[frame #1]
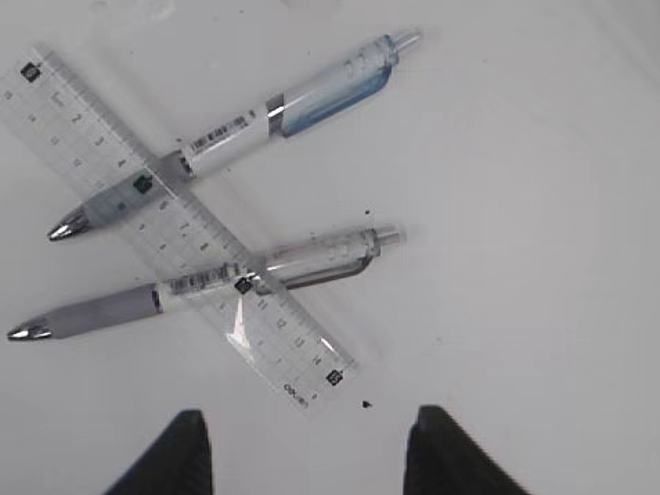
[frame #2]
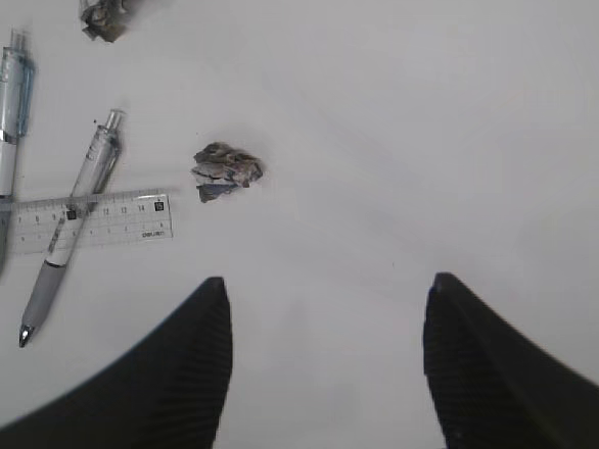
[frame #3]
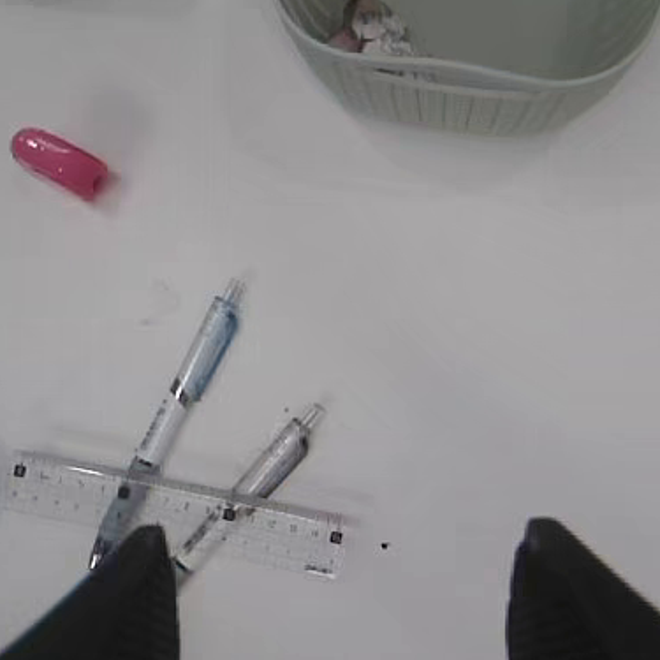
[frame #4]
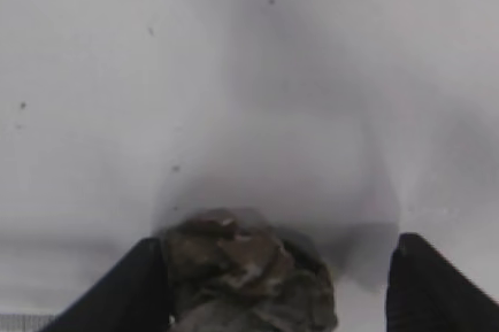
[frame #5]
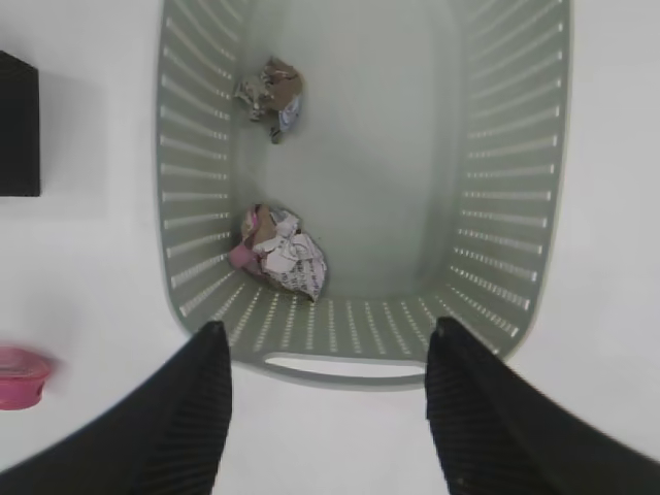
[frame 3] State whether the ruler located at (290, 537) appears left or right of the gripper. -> left
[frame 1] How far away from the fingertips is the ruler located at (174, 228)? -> 5.5 in
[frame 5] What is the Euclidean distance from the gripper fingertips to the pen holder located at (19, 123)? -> 8.8 in
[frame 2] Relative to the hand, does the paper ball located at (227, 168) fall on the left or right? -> left
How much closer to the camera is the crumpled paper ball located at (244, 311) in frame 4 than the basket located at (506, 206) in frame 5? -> 5.0 in
